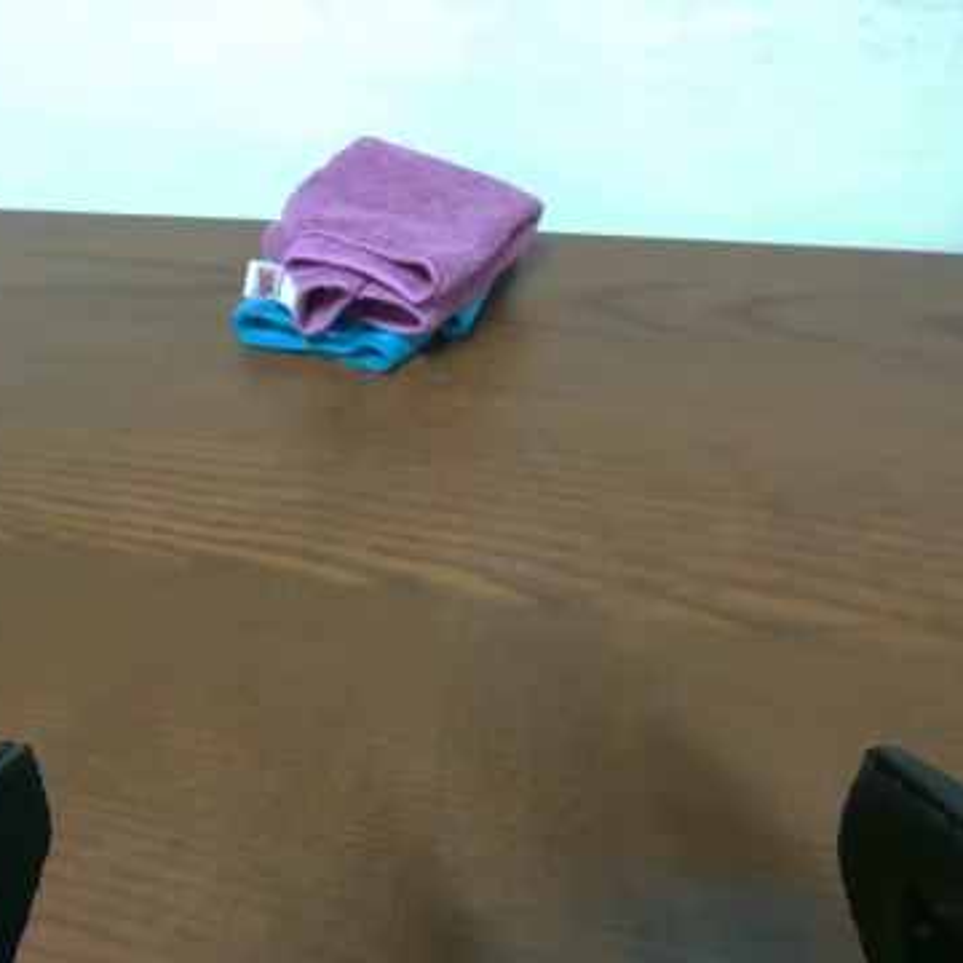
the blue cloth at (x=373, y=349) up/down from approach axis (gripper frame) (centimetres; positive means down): 7
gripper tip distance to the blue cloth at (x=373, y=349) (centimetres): 39
